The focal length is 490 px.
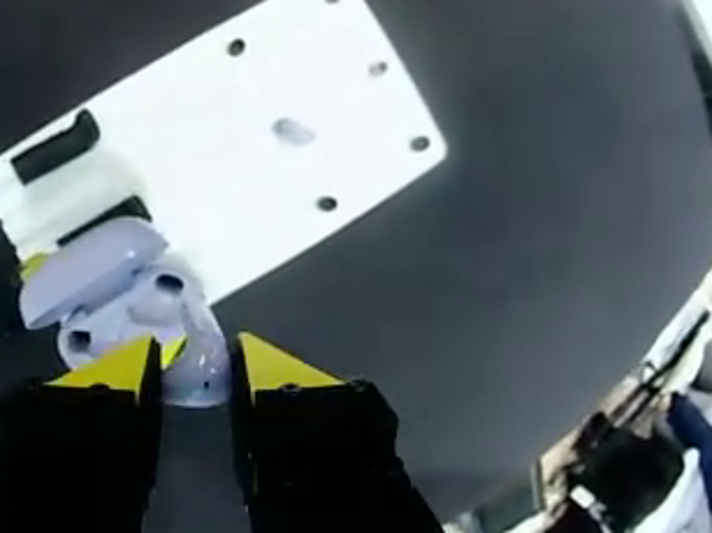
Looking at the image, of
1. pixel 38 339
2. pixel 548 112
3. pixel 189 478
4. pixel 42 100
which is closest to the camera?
pixel 42 100

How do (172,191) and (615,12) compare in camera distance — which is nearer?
(172,191)

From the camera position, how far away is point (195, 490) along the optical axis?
13.69 inches

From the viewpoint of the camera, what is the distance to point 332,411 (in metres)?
0.090

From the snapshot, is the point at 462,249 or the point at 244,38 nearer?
the point at 244,38

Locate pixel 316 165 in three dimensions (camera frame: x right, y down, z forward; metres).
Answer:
(-0.026, -0.067, 0.321)

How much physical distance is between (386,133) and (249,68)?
10.4cm

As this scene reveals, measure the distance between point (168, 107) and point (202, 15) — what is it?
6.9 centimetres

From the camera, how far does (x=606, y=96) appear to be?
401 millimetres

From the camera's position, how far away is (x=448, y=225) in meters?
0.367

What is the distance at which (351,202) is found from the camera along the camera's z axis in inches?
13.16

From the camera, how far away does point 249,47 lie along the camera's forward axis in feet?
0.961

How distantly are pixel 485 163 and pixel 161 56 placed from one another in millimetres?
251

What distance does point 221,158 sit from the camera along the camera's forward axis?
0.301 meters

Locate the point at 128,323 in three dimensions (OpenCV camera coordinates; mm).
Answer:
(-66, 19, 135)

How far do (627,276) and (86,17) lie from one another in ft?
1.726

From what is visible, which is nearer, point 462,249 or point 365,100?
point 365,100

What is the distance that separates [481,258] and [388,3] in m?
0.204

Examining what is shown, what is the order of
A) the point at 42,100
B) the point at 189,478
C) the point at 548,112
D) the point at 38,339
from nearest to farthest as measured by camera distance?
the point at 42,100
the point at 38,339
the point at 189,478
the point at 548,112

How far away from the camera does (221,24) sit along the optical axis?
0.287 metres

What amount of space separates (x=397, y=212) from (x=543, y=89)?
0.556ft

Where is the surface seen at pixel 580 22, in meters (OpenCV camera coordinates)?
(0.222, -0.203, 0.380)

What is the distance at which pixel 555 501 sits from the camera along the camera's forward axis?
1742 millimetres
